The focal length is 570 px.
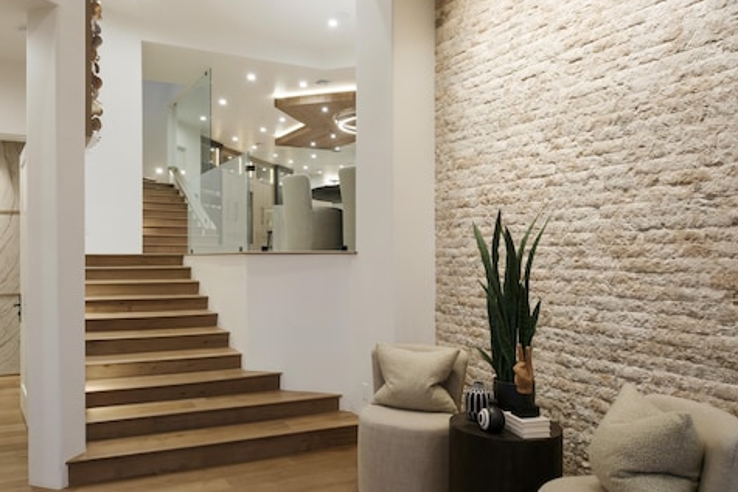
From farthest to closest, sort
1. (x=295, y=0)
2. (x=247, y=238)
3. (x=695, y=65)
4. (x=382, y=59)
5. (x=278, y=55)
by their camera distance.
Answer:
(x=278, y=55) > (x=295, y=0) > (x=247, y=238) > (x=382, y=59) > (x=695, y=65)

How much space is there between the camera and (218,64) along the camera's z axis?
8422 millimetres

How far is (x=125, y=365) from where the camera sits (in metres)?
4.50

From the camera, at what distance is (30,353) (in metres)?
3.39

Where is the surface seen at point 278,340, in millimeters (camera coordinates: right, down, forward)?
(-780, 812, 4892)

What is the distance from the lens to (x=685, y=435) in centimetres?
214

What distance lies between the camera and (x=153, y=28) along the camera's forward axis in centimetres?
756

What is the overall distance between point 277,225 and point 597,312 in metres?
3.24

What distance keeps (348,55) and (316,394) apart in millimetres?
5893

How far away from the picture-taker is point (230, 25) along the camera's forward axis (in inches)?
302

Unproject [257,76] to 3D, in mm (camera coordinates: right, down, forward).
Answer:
(-1772, -2672, 8885)

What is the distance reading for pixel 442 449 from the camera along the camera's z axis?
125 inches

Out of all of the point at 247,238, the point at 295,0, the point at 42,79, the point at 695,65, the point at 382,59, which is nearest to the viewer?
the point at 695,65

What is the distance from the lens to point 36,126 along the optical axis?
3.37m

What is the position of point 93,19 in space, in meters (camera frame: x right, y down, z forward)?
(-2.25, -1.86, 4.50)

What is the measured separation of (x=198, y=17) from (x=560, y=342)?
634cm

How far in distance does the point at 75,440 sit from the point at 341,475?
169 centimetres

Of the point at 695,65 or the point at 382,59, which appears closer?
the point at 695,65

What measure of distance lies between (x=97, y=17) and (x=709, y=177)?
4.57m

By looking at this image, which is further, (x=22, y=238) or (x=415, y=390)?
(x=22, y=238)

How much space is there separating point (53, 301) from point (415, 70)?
3.00m

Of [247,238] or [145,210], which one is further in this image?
[145,210]

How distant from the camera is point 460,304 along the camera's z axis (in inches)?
166
